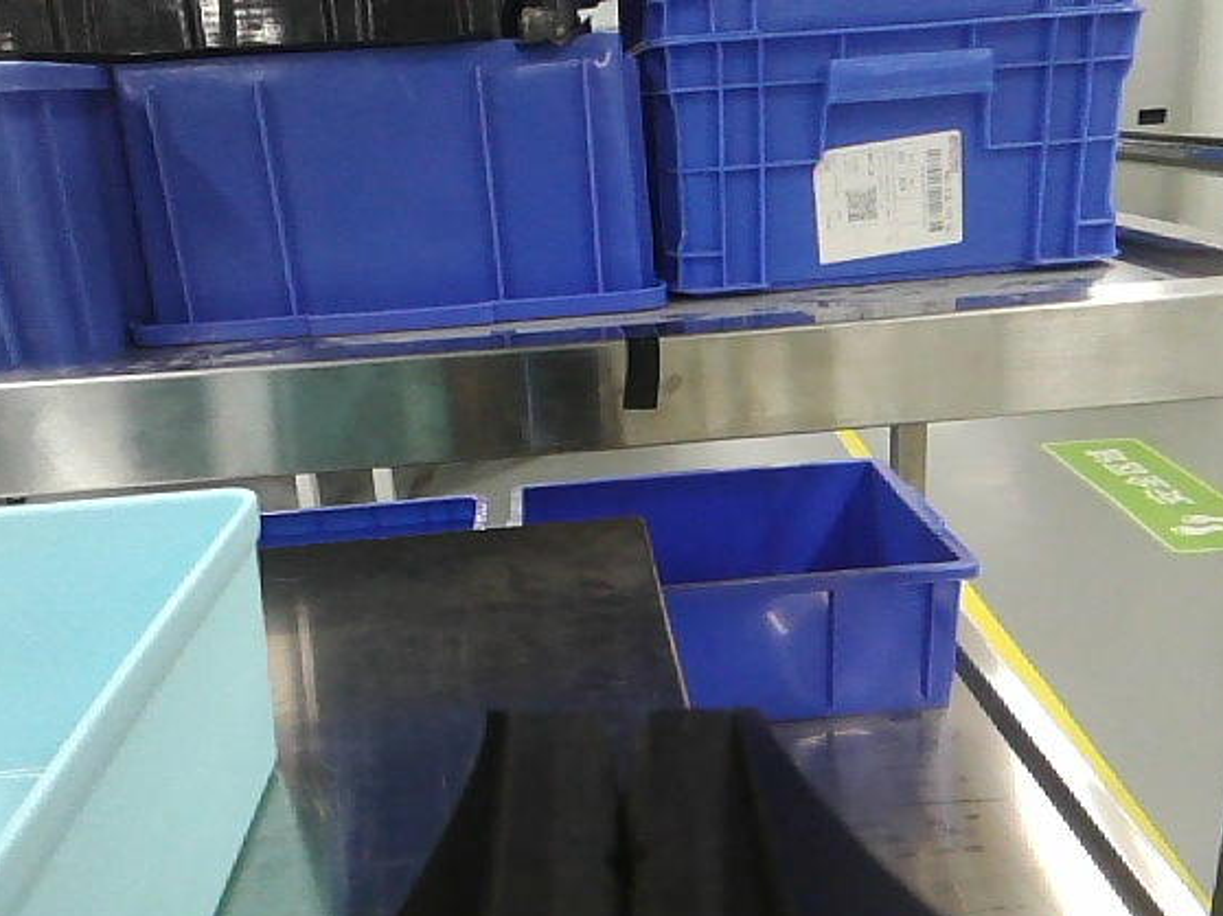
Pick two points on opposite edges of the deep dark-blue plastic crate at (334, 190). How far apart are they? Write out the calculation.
Physical size ≈ 32.4 cm
Opposite edges: (137, 204), (642, 170)
Size in the image = √((642 - 137)² + (204 - 170)²) = 506 px
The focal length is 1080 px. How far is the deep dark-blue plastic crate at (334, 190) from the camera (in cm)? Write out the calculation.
Distance from the camera = focal length × physical size / size in the image = 1080 × 32.4 / 506 = 69.2 cm
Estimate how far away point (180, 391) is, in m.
0.550
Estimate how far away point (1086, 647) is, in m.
1.977
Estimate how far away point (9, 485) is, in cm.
56.0
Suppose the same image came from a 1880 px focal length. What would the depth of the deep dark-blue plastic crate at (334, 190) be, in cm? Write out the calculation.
Distance from the camera = focal length × physical size / size in the image = 1880 × 32.4 / 506 = 120.4 cm
